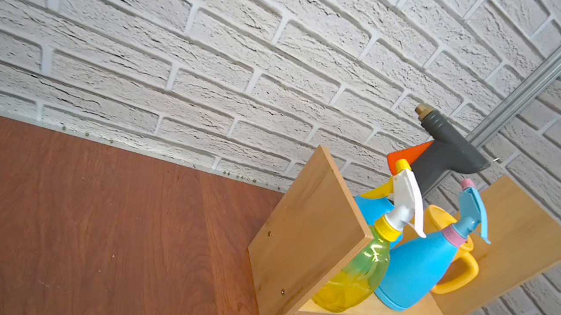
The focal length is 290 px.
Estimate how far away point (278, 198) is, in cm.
66.1
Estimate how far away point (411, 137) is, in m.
0.713
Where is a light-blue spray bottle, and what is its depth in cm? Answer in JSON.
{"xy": [423, 258], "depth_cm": 43.0}
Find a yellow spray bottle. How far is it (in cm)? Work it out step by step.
Pixel: (356, 281)
Edges: (315, 302), (419, 189)
Span in the image = √((419 − 315)² + (302 − 189)²) = 154 px
Real span ≈ 18.7 cm
Distance = focal length × real span ÷ span in the image = 290 × 18.7 ÷ 154 = 35.2 cm
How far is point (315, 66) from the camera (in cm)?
54.0
